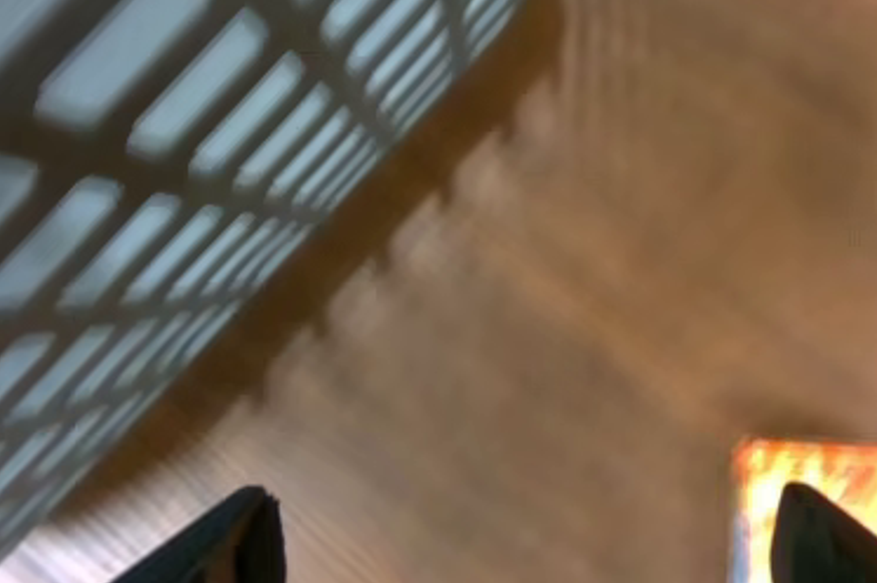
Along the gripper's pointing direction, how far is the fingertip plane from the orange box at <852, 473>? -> 14.1 cm.
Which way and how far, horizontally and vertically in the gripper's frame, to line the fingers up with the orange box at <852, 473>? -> 11.8 cm to the right / 11.9 cm down.
